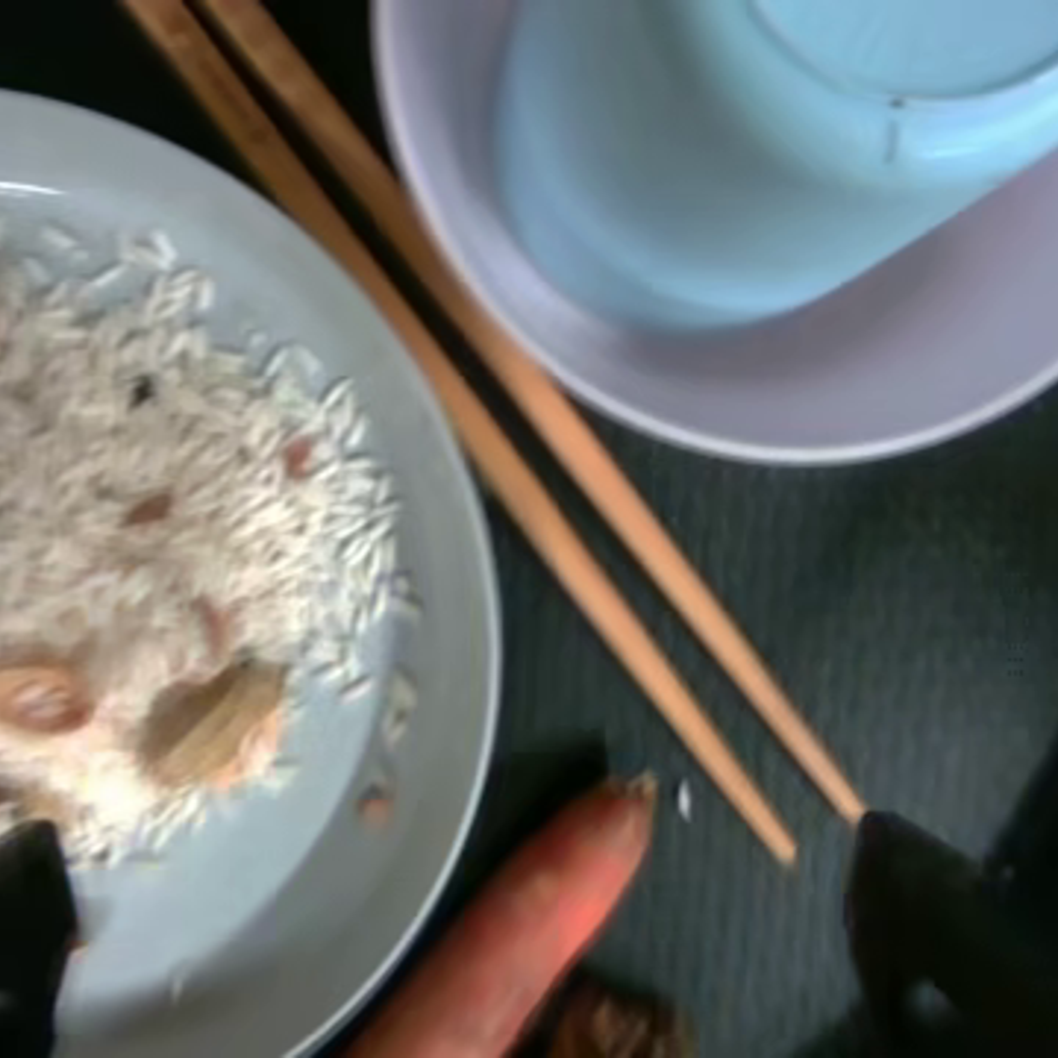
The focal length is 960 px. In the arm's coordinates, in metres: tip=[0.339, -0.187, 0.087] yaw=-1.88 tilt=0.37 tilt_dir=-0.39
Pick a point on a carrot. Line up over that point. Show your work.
Carrot: pixel (468, 1000)
Spot straight below the gripper: (447, 672)
Gap right in the image ≈ 0.005 m
Gap up in the image ≈ -0.060 m
Image right, in the arm's axes = (cos(yaw), sin(yaw)) = (cos(-1.88), sin(-1.88)) = (-0.304, -0.953)
Image up, in the arm's axes = (-sin(yaw), cos(yaw)) = (0.953, -0.304)
Move = gap right × image right + gap up × image up = 0.005 × (-0.304, -0.953) + (-0.060) × (0.953, -0.304) = (-0.059, 0.013) m
Target = tip + move = (0.339, -0.187) + (-0.059, 0.013) = (0.280, -0.174) m
Length of the move = √((-0.059)² + 0.013²) = 0.060 m
Lined up before moving (within 0.02 m)? 0.060 ≥ 0.02, so no
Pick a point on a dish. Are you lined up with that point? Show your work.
Dish: pixel (865, 377)
Spot straight below the gripper: (447, 672)
Gap right in the image ≈ 0.064 m
Gap up in the image ≈ 0.053 m
Image right, in the arm's axes = (cos(yaw), sin(yaw)) = (cos(-1.88), sin(-1.88)) = (-0.304, -0.953)
Image up, in the arm's axes = (-sin(yaw), cos(yaw)) = (0.953, -0.304)
Move = gap right × image right + gap up × image up = 0.064 × (-0.304, -0.953) + 0.053 × (0.953, -0.304) = (0.031, -0.077) m
Target = tip + move = (0.339, -0.187) + (0.031, -0.077) = (0.370, -0.264) m
Length of the move = √(0.031² + (-0.077)²) = 0.083 m
Lined up (within 0.02 m)? 0.083 ≥ 0.02, so no
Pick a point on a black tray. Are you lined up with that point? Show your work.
Black tray: pixel (1015, 592)
Spot straight below the gripper: (447, 672)
Gap right in the image ≈ 0.114 m
Gap up in the image ≈ 0.014 m
Image right, in the arm's axes = (cos(yaw), sin(yaw)) = (cos(-1.88), sin(-1.88)) = (-0.304, -0.953)
Image up, in the arm's axes = (-sin(yaw), cos(yaw)) = (0.953, -0.304)
Move = gap right × image right + gap up × image up = 0.114 × (-0.304, -0.953) + 0.014 × (0.953, -0.304) = (-0.021, -0.113) m
Target = tip + move = (0.339, -0.187) + (-0.021, -0.113) = (0.318, -0.300) m
Length of the move = √((-0.021)² + (-0.113)²) = 0.115 m
Lined up (within 0.02 m)? 0.115 ≥ 0.02, so no
